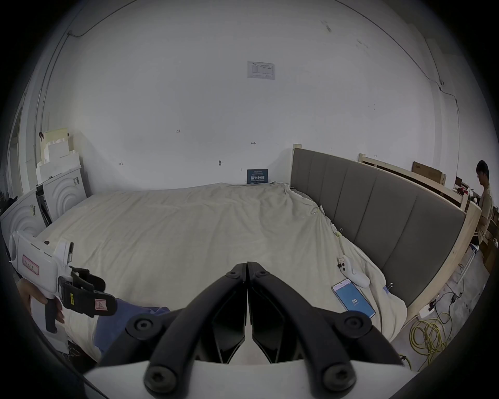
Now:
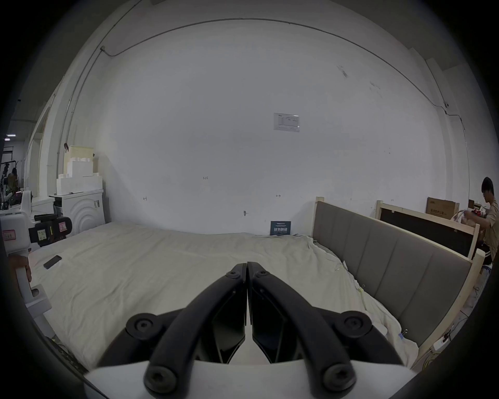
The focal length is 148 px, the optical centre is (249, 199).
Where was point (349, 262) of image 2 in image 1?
[326, 206]
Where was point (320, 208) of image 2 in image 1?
[297, 155]
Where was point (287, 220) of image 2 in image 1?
[264, 168]
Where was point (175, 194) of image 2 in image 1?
[149, 152]
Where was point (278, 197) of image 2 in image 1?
[254, 145]
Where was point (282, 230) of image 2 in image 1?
[259, 178]
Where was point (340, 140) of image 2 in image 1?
[319, 90]
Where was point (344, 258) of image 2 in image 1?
[320, 202]
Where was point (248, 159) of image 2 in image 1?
[220, 108]
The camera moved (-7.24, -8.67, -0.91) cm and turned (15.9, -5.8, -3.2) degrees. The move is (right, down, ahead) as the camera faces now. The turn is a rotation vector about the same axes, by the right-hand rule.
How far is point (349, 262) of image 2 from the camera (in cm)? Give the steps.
Same point in image 1: (326, 206)
Lens distortion: too large to triangulate
Estimated depth ≈ 58.9 cm
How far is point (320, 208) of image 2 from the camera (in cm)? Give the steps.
Same point in image 1: (297, 155)
Lens distortion: too large to triangulate
Estimated depth ≈ 103.3 cm
